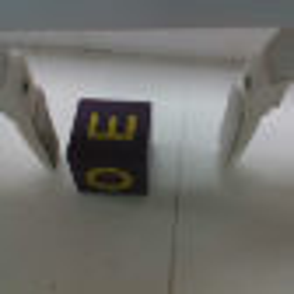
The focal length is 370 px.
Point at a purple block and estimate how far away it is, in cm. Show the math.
Position in the image: (110, 148)
Edges: (105, 189), (111, 101)
Size in the image = √((111 − 105)² + (189 − 101)²) = 88 px
Physical size ≈ 4.0 cm
Depth = focal length × physical size ÷ size in the image = 370 × 4.0 ÷ 88 = 16.8 cm
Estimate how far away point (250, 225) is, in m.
0.173
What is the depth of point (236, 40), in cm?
22.4
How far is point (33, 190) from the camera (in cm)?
18.5
